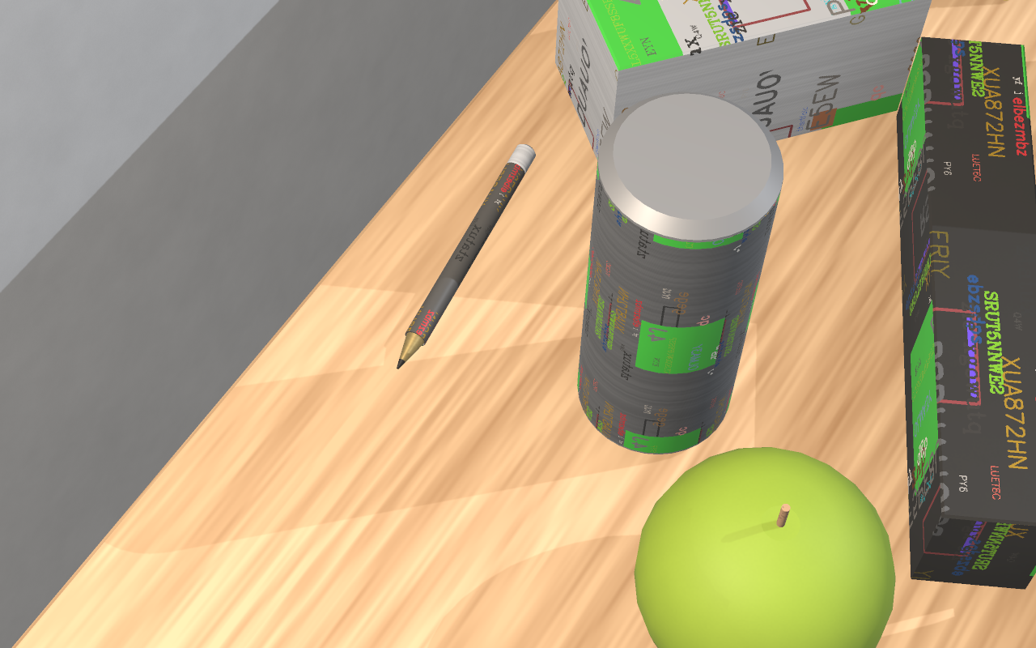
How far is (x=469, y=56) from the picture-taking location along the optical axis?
1.405 metres

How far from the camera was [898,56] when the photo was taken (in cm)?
65.4

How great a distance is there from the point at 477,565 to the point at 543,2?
3.208 ft

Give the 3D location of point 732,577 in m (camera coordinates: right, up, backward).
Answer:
(0.061, -0.072, -0.505)

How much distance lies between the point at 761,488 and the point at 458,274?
0.528 ft

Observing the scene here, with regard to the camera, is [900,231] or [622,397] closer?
[622,397]

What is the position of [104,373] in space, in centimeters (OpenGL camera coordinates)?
(-26.2, -3.1, -112.5)

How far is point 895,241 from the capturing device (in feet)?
2.138

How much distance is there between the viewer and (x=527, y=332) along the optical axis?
628mm

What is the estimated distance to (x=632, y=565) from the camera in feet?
1.905

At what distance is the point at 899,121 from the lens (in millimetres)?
674

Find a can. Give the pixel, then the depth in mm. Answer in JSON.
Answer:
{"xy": [674, 266], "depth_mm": 503}

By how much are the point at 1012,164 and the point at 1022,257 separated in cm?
3.9

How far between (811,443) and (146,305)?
0.625m

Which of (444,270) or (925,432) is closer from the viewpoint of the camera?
(925,432)

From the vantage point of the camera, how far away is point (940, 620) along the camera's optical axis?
0.572m

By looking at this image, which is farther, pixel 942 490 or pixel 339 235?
pixel 339 235

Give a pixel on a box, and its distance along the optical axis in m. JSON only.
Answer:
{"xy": [969, 313], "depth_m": 0.579}

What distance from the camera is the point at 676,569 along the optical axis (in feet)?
1.690
